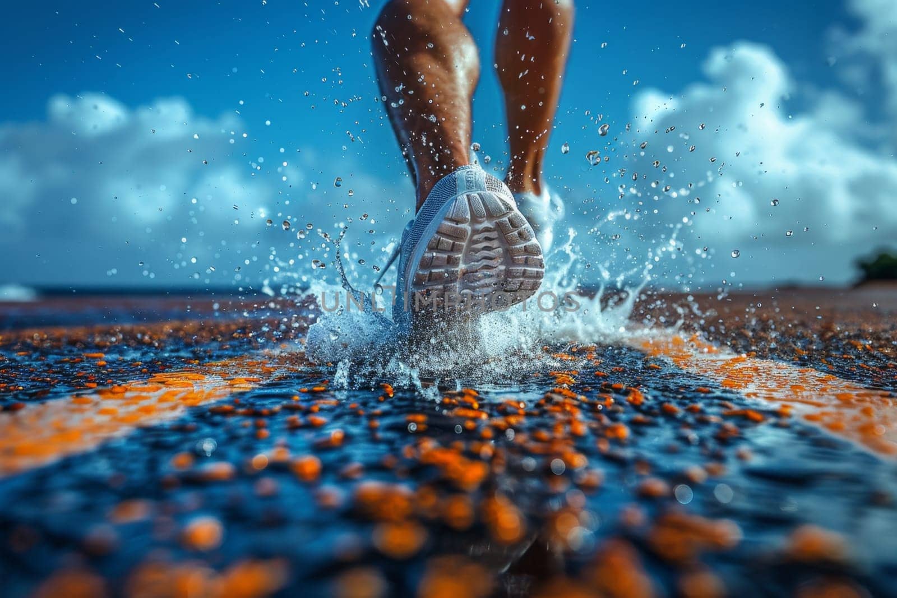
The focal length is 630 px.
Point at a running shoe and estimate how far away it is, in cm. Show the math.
Pixel: (464, 252)
Edges: (399, 331), (512, 194)
Size in the image = √((512 − 399)² + (331 − 194)²) = 178 px
Physical size ≈ 14.0 cm
Depth = focal length × physical size / size in the image = 630 × 14.0 / 178 = 49.6 cm
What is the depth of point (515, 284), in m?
0.527
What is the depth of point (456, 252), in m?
0.485
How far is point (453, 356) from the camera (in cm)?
55.7
